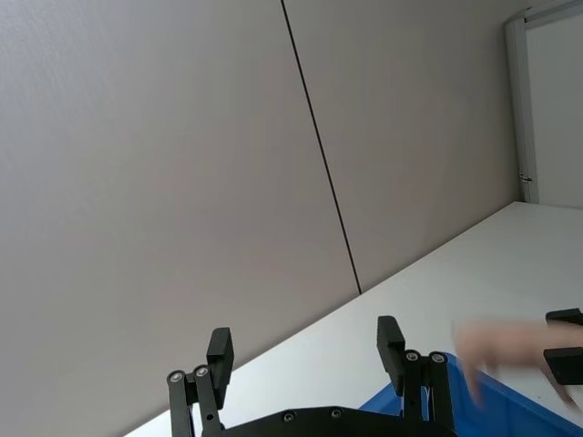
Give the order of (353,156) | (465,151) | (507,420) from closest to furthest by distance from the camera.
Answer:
1. (507,420)
2. (353,156)
3. (465,151)

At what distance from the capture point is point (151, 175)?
0.443 m

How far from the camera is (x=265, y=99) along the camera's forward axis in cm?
49.3

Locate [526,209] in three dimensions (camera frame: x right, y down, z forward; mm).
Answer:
(471, -7, 720)

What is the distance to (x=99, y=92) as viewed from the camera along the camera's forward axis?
405mm

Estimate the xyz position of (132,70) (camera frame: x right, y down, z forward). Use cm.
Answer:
(-18.7, -16.7, 41.6)

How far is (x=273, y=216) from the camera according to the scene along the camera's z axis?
52.6cm

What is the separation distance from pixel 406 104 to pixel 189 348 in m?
0.513

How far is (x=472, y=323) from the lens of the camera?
1.542 feet

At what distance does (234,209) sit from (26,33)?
296mm

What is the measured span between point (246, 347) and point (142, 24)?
0.452 meters

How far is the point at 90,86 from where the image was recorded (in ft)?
1.313

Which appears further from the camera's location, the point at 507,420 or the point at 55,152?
the point at 55,152

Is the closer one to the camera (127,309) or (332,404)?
(332,404)

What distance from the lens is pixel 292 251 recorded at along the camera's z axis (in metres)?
0.549

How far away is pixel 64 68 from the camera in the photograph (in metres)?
0.387

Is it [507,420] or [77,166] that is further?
[77,166]

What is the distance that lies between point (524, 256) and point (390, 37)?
1.352 feet

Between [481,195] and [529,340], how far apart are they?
57.0 cm

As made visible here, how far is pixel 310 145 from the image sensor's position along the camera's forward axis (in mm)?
535

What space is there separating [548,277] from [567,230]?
0.154 m

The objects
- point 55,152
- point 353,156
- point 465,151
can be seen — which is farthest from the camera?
point 465,151

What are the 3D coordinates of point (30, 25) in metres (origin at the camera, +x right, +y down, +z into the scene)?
(-0.272, -0.195, 0.369)
